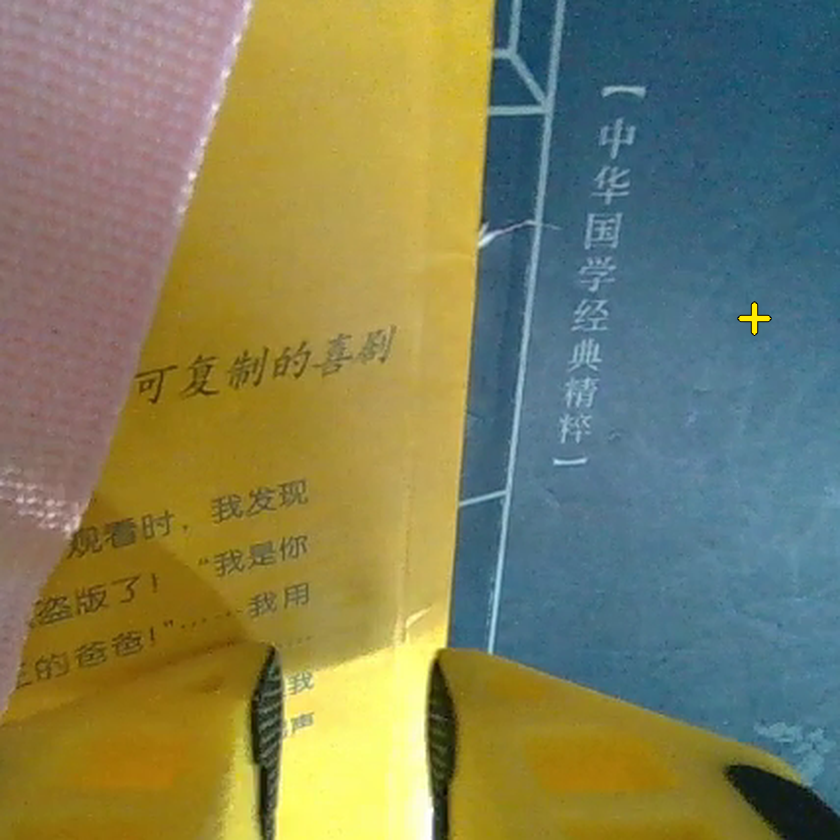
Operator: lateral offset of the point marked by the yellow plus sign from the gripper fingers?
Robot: right: 5.3cm
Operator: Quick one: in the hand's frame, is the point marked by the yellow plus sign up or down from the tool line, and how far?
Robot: up: 3.7cm
